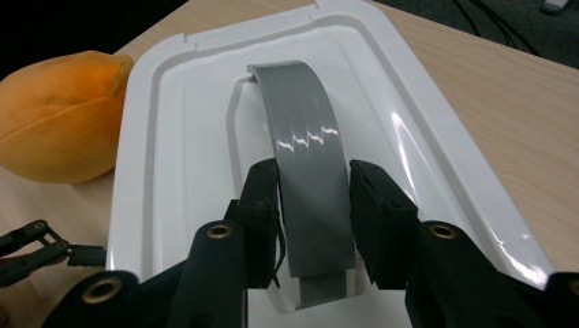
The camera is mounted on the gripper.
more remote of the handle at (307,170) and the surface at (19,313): the surface at (19,313)
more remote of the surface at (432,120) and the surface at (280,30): the surface at (280,30)
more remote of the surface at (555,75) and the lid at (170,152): the surface at (555,75)
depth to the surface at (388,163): 20 centimeters
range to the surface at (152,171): 21 centimeters
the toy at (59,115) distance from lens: 23 centimeters
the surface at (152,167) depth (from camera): 21 centimeters
